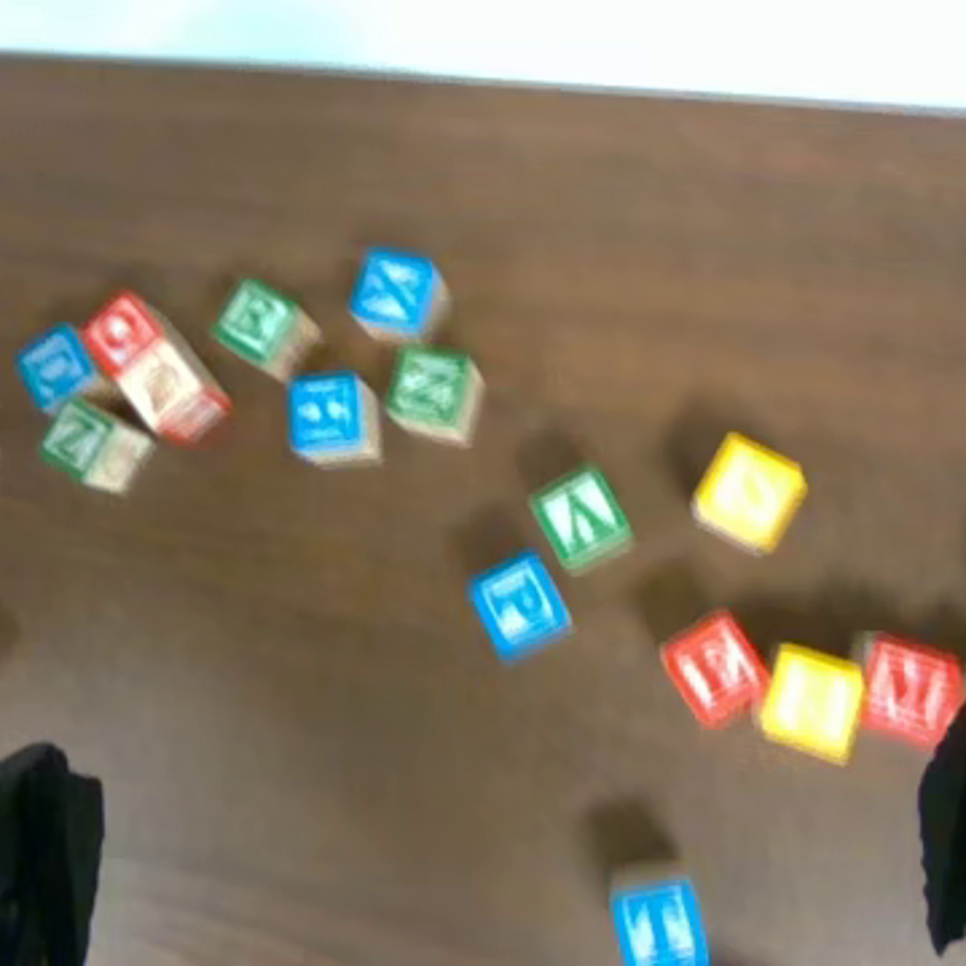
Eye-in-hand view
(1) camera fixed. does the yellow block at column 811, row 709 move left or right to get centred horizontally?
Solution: left
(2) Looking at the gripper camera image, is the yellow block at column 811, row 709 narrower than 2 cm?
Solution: no
